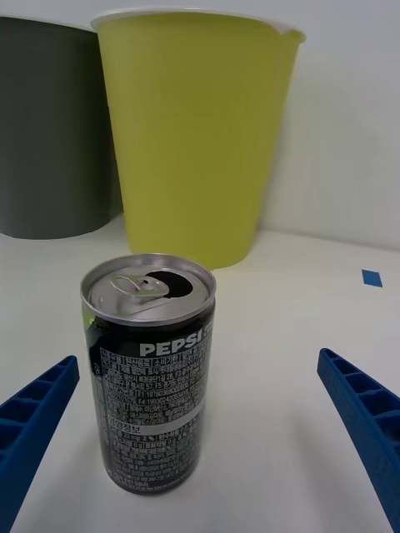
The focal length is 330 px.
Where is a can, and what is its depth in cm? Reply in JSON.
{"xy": [154, 366], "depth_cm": 11.3}
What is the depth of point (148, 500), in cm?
14.9
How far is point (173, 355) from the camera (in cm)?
11.3
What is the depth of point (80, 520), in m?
0.14
